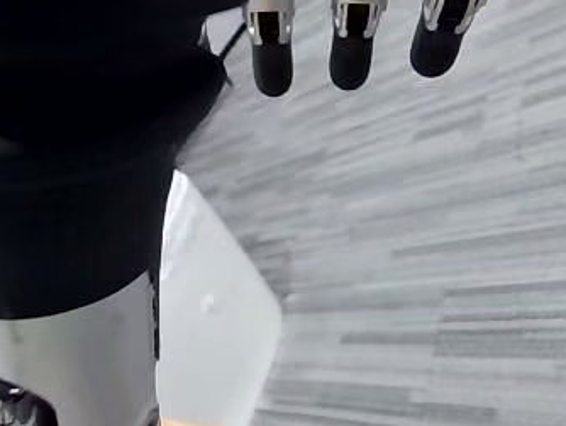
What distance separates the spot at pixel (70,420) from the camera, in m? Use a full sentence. From where the picture was taken, the spot at pixel (70,420) is about 0.099 m away.
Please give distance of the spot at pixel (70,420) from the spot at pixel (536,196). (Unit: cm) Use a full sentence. Measured point to point, the spot at pixel (70,420) and the spot at pixel (536,196) are 96.0 cm apart.
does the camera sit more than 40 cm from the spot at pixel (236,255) yes
